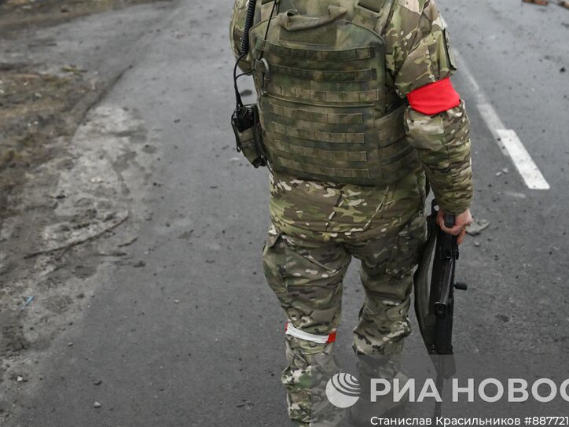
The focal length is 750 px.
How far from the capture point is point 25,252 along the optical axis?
4392 millimetres

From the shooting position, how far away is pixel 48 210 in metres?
4.86

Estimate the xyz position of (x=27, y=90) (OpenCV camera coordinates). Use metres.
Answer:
(-2.46, -1.18, 7.17)

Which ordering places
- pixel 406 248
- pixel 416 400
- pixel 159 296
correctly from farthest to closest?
pixel 159 296, pixel 416 400, pixel 406 248

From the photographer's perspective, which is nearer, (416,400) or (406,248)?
(406,248)

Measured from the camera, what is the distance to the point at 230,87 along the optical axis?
23.3ft

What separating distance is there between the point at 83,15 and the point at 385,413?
355 inches

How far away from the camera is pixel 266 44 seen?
241 centimetres

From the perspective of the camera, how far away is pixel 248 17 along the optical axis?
2500 millimetres

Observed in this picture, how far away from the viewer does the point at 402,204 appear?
8.55 ft

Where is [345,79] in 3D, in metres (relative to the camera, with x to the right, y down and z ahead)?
(0.19, -0.43, 2.34)

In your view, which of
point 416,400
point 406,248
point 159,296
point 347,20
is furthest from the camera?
point 159,296

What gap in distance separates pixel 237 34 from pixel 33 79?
18.1ft

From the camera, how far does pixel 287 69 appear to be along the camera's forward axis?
242 centimetres

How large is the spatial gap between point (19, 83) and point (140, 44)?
1.88 meters

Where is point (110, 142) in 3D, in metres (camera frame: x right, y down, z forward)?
(-1.37, -0.56, 5.91)

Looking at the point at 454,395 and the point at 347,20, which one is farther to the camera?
the point at 454,395

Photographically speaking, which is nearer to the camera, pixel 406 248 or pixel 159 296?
pixel 406 248

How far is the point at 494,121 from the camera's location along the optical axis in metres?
6.02

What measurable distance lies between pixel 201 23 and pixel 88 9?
97.7 inches

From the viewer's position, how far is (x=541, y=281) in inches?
153

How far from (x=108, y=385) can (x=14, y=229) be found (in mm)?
1735

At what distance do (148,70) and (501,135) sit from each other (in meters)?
3.85
